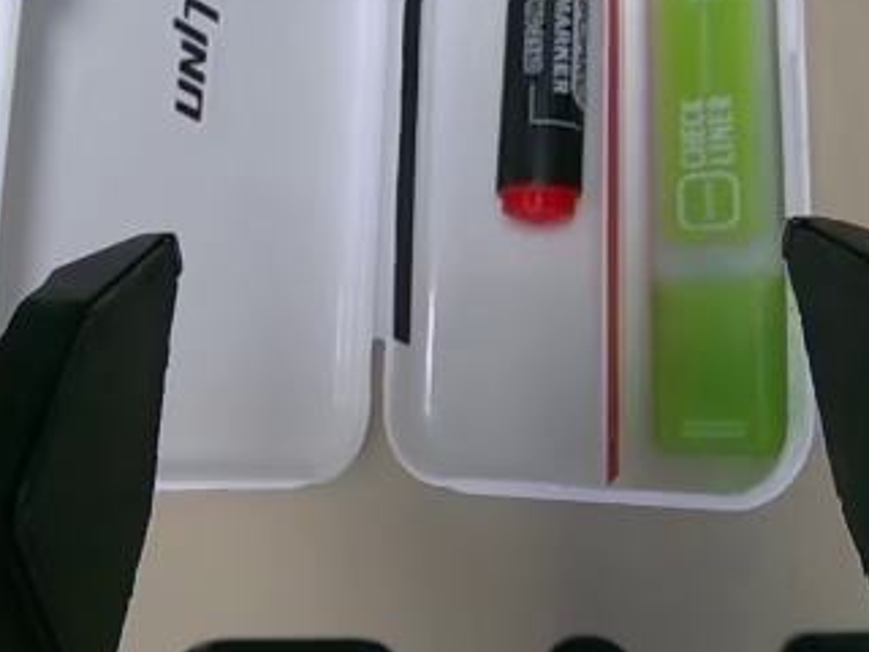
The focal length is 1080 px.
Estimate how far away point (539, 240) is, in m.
0.231
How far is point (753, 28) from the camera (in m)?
0.220
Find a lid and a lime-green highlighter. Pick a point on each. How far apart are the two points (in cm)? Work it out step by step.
Lid: at (194, 82), depth ≈ 21.9 cm
Lime-green highlighter: at (718, 300), depth ≈ 20.9 cm
Gap across the image ≈ 11.3 cm
Depth gap = 21.9 − 20.9 = 1.0 cm
Distance = √(gap across the image² + depth gap²) = √(11.3² + 1.0²) = 11.3 cm
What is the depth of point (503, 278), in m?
0.232
